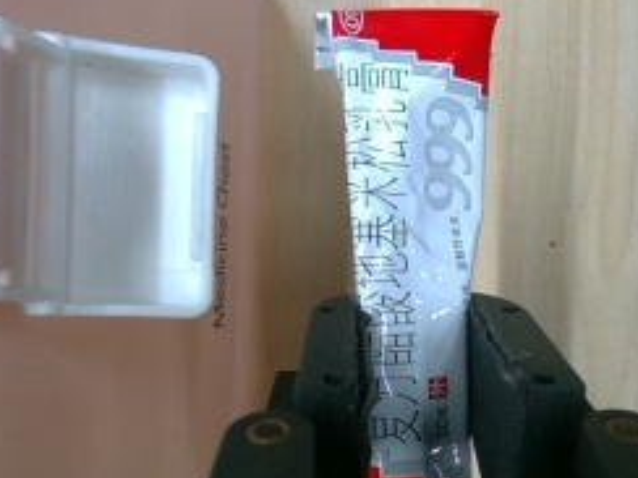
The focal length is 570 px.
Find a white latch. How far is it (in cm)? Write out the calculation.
Pixel: (69, 131)
Edge pixels: (64, 315), (74, 38)
Size in pixels = √((74 - 64)² + (315 - 38)²) = 277 px
True size ≈ 4.6 cm
Depth = focal length × true size / size in pixels = 570 × 4.6 / 277 = 9.5 cm
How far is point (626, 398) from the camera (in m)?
0.181
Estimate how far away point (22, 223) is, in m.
0.084
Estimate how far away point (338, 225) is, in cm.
20.0
